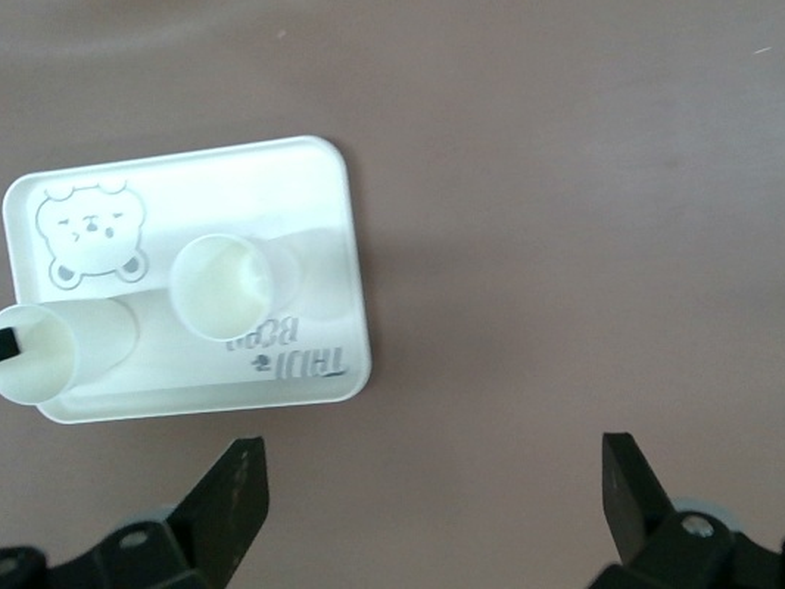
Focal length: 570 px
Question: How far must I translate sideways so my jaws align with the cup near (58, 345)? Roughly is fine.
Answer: 29 cm to the left.

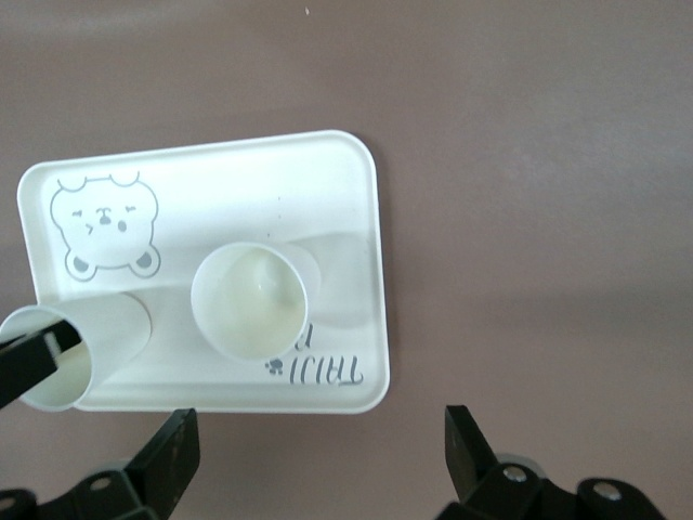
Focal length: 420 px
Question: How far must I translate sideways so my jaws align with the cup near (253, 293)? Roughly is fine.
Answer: 7 cm to the left.

